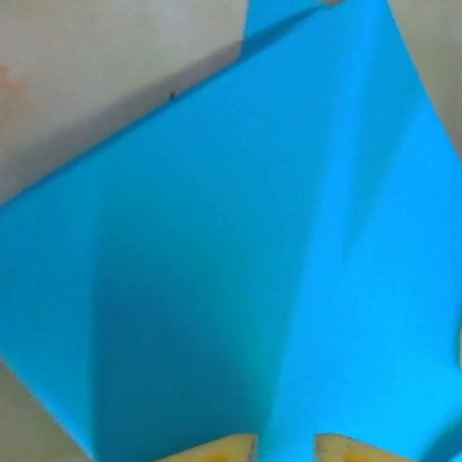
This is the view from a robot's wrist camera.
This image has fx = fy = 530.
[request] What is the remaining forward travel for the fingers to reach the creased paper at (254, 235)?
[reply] 1.5 cm
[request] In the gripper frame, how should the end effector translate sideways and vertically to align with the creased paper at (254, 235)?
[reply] left by 0.6 cm, up by 3.1 cm
